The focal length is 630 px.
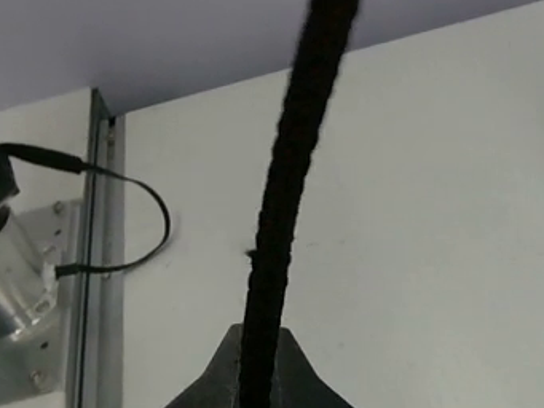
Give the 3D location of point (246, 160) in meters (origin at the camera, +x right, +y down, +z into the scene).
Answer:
(-0.023, -0.039, 0.566)

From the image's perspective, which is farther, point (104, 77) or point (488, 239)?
point (104, 77)

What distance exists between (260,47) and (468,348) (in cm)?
43.2

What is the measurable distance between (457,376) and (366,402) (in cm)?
5.7

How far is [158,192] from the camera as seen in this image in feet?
1.824

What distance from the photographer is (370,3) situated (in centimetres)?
69.1

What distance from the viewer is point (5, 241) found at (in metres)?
0.423

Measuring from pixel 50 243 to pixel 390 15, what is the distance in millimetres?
436

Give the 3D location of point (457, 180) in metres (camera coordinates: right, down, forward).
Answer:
(0.146, -0.018, 0.498)

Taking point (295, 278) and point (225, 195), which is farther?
point (225, 195)

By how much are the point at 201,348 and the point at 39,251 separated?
17.2 centimetres

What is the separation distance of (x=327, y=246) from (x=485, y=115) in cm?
19.8

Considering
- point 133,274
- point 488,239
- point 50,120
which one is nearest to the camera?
point 488,239

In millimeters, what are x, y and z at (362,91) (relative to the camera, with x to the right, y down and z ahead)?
(87, -107, 614)

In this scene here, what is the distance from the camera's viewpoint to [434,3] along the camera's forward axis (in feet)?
2.298

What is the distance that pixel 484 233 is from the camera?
45.3 cm

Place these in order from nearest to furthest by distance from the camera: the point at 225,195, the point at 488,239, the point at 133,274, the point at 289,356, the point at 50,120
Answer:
the point at 289,356 < the point at 488,239 < the point at 133,274 < the point at 225,195 < the point at 50,120

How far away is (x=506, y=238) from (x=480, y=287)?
4.9cm

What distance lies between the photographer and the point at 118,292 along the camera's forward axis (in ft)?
1.555

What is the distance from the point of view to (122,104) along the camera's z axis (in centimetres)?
72.2

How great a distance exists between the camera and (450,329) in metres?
0.399

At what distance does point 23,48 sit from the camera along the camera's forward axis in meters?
0.667
